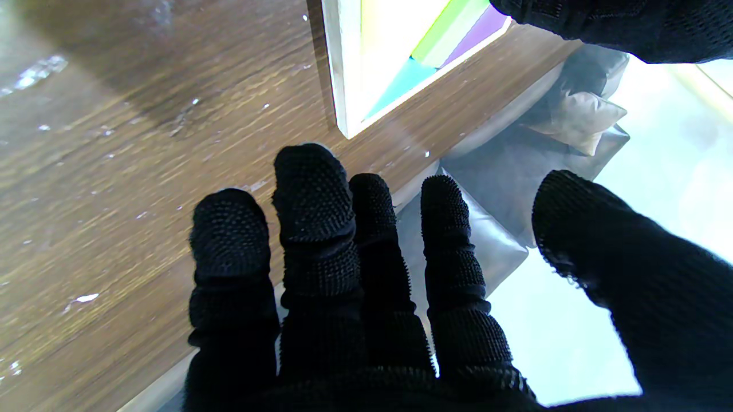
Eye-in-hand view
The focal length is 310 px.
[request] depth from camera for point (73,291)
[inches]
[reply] 5.8 inches
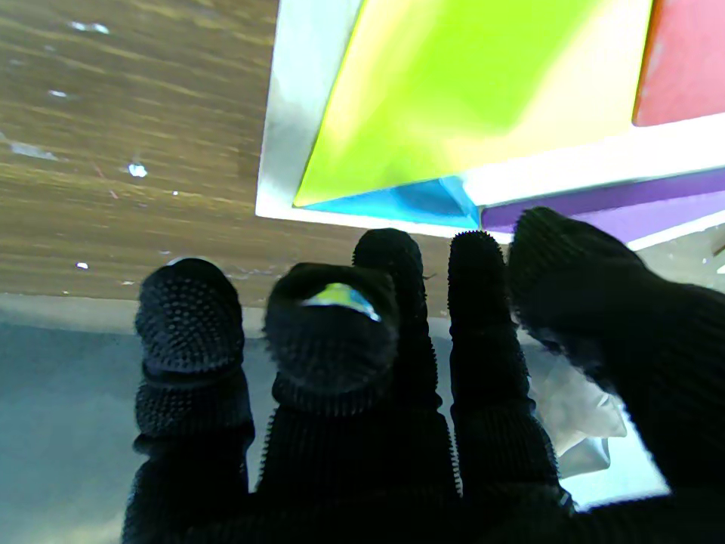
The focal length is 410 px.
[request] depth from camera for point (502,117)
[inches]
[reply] 3.3 inches
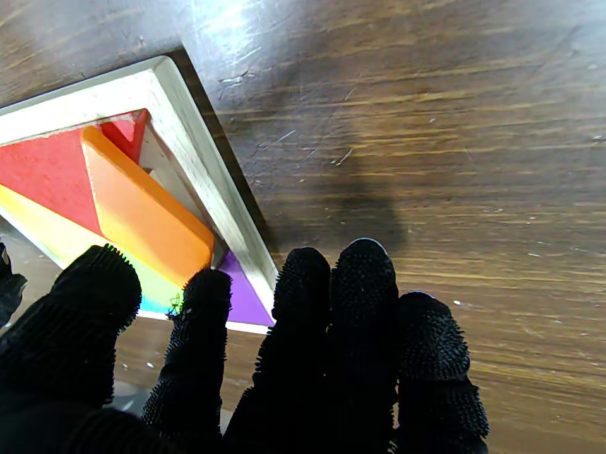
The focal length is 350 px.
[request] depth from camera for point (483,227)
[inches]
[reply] 4.9 inches
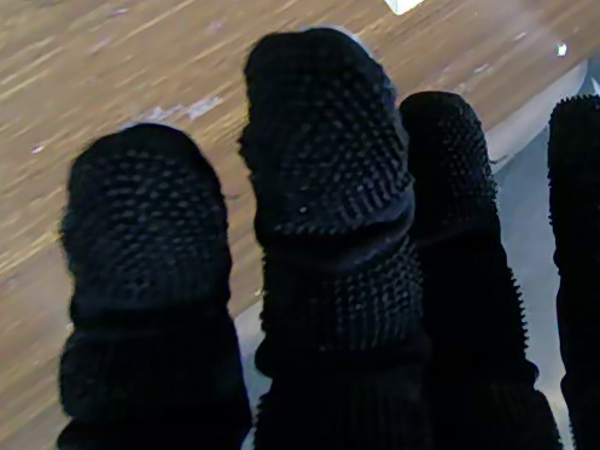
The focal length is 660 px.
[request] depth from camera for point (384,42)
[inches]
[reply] 9.3 inches
